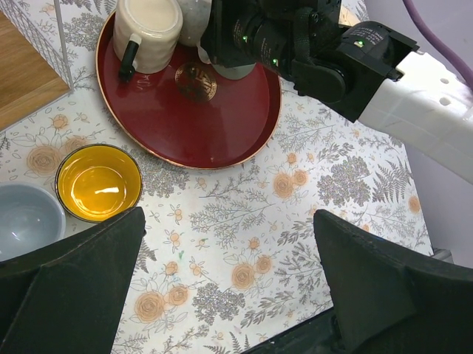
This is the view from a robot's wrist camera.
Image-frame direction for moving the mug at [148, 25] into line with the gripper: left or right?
right
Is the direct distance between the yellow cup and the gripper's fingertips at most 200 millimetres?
no
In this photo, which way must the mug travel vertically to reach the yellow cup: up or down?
down
